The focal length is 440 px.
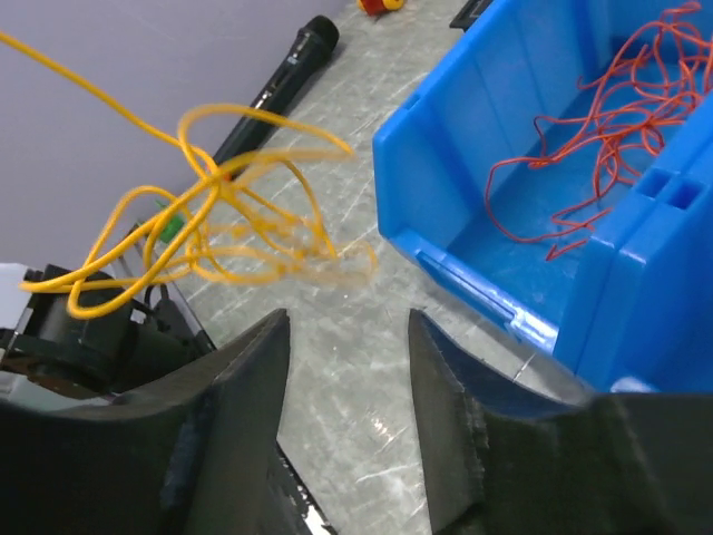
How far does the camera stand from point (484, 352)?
279 mm

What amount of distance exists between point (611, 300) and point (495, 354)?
0.392 feet

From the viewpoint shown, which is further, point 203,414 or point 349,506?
point 349,506

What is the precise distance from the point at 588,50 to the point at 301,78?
1.133 feet

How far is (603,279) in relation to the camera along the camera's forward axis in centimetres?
16.2

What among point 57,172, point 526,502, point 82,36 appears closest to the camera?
point 526,502

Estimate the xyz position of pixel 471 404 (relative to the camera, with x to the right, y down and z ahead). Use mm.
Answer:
(17, 23, 71)

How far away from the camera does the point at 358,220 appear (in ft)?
1.303

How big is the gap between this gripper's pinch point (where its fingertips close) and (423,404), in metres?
0.047

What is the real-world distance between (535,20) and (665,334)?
0.664 feet

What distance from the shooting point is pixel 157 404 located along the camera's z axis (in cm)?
7.0

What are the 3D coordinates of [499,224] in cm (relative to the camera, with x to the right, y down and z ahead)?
(9.7, -2.9, 31.4)

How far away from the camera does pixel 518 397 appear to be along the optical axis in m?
0.076

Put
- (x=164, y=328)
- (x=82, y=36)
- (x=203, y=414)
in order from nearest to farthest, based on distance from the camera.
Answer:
(x=203, y=414), (x=164, y=328), (x=82, y=36)

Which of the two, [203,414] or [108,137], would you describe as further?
[108,137]

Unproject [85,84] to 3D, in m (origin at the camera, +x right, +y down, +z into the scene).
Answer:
(-0.329, -0.213, 0.509)

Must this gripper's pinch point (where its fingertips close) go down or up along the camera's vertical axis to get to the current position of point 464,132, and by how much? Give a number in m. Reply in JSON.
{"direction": "up", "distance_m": 0.104}

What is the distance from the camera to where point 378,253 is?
36.6cm

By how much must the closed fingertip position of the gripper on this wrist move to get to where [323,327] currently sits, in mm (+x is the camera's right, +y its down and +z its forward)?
(-29, 32, 209)

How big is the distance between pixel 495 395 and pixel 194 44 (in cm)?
62.9

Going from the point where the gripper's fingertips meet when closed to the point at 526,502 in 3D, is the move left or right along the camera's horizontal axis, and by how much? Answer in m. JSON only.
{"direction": "right", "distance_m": 0.024}

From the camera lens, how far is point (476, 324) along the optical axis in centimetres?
29.0

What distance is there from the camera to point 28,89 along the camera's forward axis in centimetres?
48.8

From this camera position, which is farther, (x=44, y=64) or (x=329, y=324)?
(x=44, y=64)

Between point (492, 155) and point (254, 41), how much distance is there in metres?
0.452

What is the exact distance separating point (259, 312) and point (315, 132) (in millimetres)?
222

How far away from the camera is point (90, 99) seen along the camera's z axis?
52.5 cm
